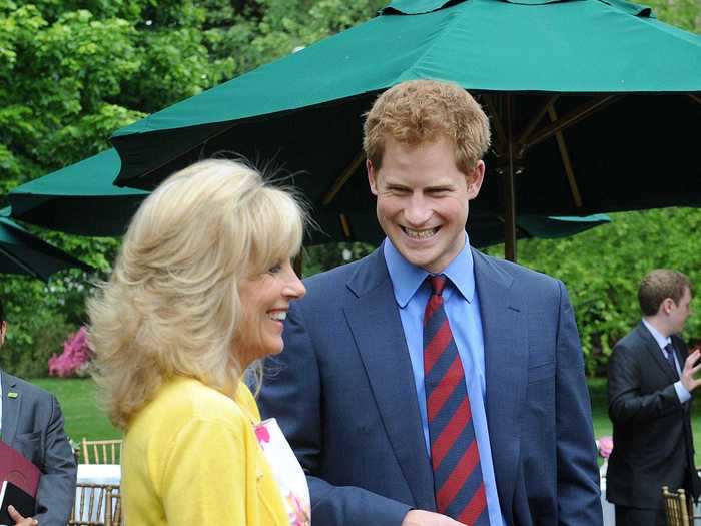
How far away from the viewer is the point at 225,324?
7.83 feet

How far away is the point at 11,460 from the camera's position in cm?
563

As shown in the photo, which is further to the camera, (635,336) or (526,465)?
(635,336)

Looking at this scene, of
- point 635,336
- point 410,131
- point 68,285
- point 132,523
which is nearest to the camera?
point 132,523

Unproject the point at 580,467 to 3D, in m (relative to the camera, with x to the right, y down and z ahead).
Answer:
(0.59, 0.52, 3.30)

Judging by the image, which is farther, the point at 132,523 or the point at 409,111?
the point at 409,111

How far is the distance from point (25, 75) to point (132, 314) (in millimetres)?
13191

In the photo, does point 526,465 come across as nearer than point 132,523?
No

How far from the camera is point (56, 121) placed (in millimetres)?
15000

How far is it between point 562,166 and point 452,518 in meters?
4.74

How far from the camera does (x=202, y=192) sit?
94.7 inches

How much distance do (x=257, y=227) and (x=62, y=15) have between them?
1353 cm

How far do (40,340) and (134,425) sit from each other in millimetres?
35898

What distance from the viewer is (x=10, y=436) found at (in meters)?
6.18

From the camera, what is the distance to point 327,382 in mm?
3225

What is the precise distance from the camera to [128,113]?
15.0 m

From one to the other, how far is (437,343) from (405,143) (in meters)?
0.50

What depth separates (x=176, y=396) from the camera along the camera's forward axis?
228 cm

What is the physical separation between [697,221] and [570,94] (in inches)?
656

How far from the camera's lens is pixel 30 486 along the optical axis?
584 centimetres

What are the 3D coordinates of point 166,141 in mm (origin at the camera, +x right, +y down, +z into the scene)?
(-734, -484, 5129)

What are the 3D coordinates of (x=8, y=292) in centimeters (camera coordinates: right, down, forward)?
(-390, 33, 1463)

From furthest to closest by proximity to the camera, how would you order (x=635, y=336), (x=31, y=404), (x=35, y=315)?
(x=35, y=315)
(x=635, y=336)
(x=31, y=404)
